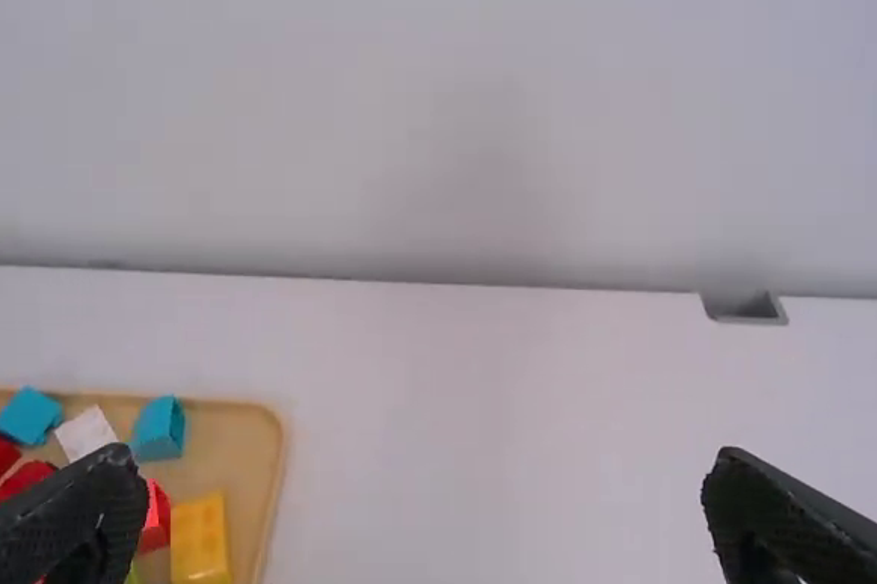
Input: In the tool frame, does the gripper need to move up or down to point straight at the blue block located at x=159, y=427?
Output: Down
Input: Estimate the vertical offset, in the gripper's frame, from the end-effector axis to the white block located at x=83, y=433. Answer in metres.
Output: Down: 0.213 m
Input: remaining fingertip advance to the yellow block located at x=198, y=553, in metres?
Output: Approx. 0.169 m
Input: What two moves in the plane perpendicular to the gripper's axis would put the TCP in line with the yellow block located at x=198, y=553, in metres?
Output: Left: 0.133 m, then down: 0.235 m
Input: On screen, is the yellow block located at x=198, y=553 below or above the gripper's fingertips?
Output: Below
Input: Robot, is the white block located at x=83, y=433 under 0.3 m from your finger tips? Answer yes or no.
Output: No
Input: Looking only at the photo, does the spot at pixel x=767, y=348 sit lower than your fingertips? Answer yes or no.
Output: No
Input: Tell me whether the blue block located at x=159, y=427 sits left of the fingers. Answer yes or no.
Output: Yes
